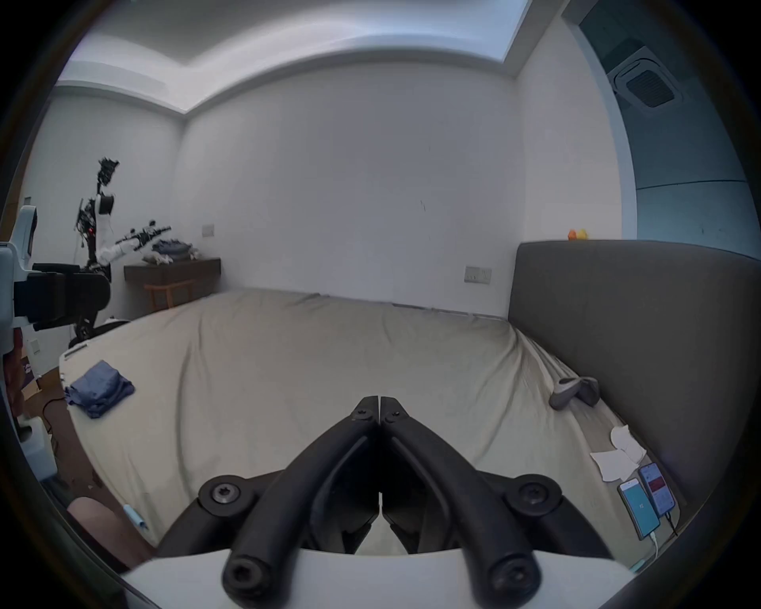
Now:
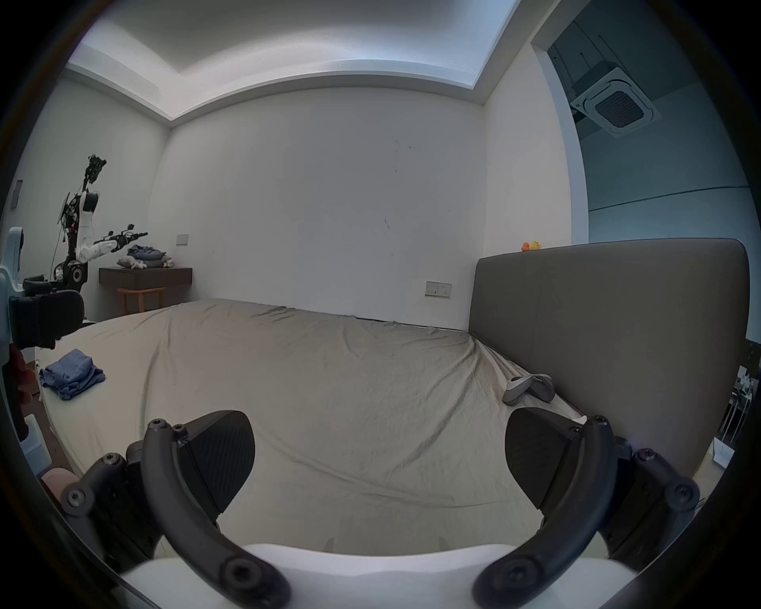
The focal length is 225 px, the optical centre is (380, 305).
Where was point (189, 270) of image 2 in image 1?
[217, 260]
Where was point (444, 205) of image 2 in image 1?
[482, 186]
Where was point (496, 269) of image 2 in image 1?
[539, 256]
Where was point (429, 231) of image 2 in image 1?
[467, 214]
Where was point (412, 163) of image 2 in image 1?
[447, 141]
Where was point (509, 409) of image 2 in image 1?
[556, 415]
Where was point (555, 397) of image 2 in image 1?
[599, 401]
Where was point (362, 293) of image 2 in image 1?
[399, 279]
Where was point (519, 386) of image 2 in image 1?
[567, 391]
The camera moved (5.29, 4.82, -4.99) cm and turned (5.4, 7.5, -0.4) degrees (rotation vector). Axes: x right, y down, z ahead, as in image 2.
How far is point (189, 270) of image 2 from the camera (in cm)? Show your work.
Match in image 1: (217, 260)
Lens distortion: too large to triangulate
Depth by eye ≈ 144.9 cm
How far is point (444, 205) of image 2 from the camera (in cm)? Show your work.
Match in image 1: (482, 186)
Lens distortion: too large to triangulate
Depth by eye ≈ 139.2 cm
